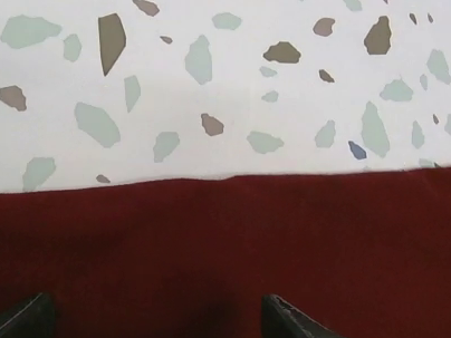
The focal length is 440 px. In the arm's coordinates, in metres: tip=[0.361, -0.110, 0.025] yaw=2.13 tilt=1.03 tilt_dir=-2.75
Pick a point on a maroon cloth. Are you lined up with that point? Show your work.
Maroon cloth: pixel (409, 262)
Going straight down, the gripper lands at: (149, 305)
Gap right in the image ≈ 0.119 m
Gap up in the image ≈ 0.018 m
Image right, in the arm's axes = (cos(yaw), sin(yaw)) = (cos(2.13), sin(2.13)) = (-0.531, 0.848)
Image up, in the arm's axes = (-sin(yaw), cos(yaw)) = (-0.848, -0.531)
Move = gap right · image right + gap up · image up = 0.119 · (-0.531, 0.848) + 0.018 · (-0.848, -0.531) = (-0.078, 0.091) m
Goal = tip + move = (0.361, -0.110) + (-0.078, 0.091) = (0.283, -0.019) m
Length of the move = √((-0.078)² + 0.091²) = 0.120 m
Lined up (within 0.02 m)? 0.120 ≥ 0.02, so no
